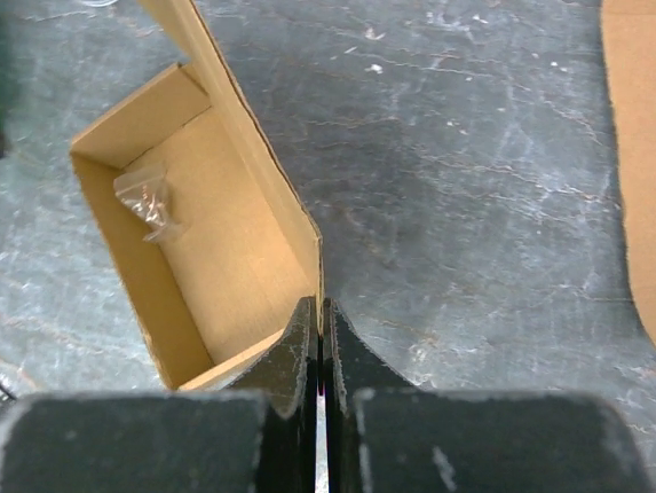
Does the spot at (499, 172) lie farther from the camera than the spot at (5, 98)?
[A] Yes [B] No
Answer: B
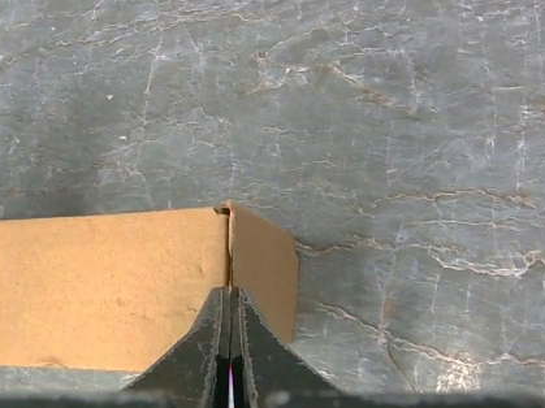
Does the spot at (95, 182) lie farther from the camera than the spot at (219, 272)?
[A] Yes [B] No
Answer: A
